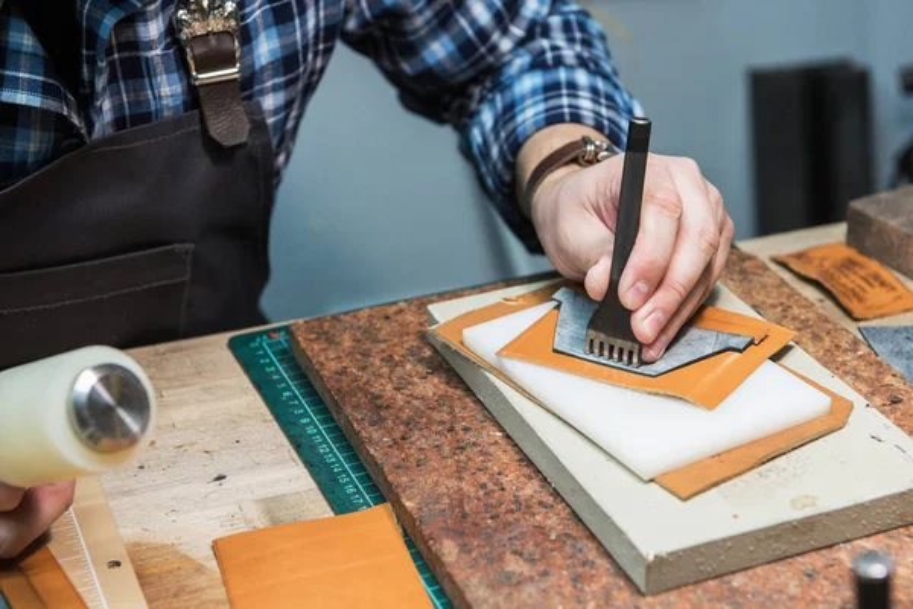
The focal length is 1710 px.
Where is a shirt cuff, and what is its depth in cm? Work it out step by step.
Position in the image: (533, 116)
Opposite edges: (480, 177), (610, 72)
Span in the image = sqrt((610 - 480)**2 + (177 - 72)**2) = 167 px
Physical span ~ 10.8 cm
Distance = focal length * physical span / span in the image = 1710 * 10.8 / 167 = 110.6 cm
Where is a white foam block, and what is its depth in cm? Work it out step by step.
Position in the image: (645, 413)
Opposite edges: (463, 340), (825, 413)
Span in the image = sqrt((825 - 463)**2 + (413 - 340)**2) = 369 px
Physical span ~ 17.8 cm
Distance = focal length * physical span / span in the image = 1710 * 17.8 / 369 = 82.5 cm
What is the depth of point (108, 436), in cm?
72.3
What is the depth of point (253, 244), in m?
1.113
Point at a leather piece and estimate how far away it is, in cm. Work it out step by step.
Position in the image: (702, 468)
Opposite edges: (431, 328), (817, 437)
Span in the image = sqrt((817 - 431)**2 + (437 - 328)**2) = 401 px
Physical span ~ 19.1 cm
Distance = focal length * physical span / span in the image = 1710 * 19.1 / 401 = 81.4 cm
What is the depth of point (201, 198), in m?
1.046
